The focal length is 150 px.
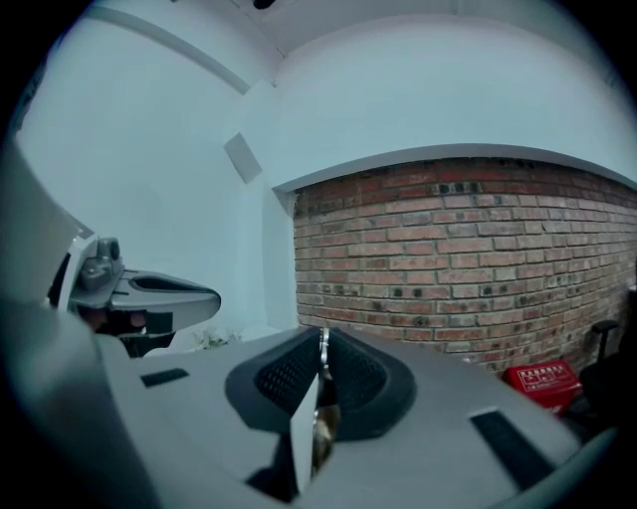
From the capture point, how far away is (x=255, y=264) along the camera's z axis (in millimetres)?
661

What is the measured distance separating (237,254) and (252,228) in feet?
0.511

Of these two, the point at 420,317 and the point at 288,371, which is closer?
the point at 288,371

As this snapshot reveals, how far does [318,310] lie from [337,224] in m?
0.440

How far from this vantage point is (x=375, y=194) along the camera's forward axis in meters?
0.617

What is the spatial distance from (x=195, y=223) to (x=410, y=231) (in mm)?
887

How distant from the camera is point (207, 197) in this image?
0.556 metres

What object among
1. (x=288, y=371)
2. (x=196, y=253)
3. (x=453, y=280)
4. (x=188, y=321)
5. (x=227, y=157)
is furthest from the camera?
(x=227, y=157)

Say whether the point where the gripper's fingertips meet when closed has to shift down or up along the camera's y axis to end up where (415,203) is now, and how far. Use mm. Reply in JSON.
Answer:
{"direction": "up", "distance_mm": 261}

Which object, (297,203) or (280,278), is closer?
(280,278)

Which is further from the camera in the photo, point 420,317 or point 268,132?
point 268,132

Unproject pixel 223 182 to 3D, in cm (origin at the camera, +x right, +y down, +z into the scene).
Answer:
(-48.6, -35.4, 62.2)

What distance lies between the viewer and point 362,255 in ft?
2.101

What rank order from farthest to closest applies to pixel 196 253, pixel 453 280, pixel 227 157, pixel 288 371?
pixel 227 157
pixel 196 253
pixel 453 280
pixel 288 371

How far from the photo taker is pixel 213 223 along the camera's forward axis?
58.6 centimetres

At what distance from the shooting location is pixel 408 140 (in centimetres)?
41.5

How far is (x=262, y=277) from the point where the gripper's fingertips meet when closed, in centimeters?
59.8

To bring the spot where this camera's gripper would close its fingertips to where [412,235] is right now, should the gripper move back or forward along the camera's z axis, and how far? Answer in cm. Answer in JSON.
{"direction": "forward", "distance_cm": 44.1}

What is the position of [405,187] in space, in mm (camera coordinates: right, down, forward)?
(353, -283, 558)

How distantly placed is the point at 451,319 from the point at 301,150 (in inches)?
38.62

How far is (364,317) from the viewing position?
2.051ft

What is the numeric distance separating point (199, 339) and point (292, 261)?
0.558 m

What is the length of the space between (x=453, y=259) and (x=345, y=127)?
2.265 ft

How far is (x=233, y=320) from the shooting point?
2.070 ft

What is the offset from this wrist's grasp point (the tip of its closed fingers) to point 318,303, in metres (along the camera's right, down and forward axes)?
(-0.008, 0.198, 0.627)

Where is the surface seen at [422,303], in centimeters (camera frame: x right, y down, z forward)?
(40.0, 19.8, 51.8)

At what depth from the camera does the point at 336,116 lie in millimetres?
538
